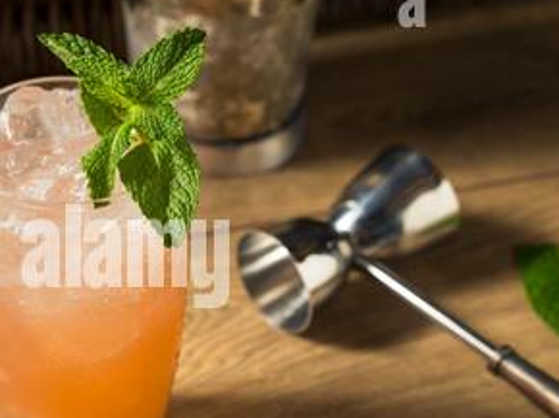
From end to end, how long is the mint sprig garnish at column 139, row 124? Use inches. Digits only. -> 2.6
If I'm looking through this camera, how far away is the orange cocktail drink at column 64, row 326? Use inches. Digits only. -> 29.2
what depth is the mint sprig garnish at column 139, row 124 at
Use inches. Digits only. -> 28.3
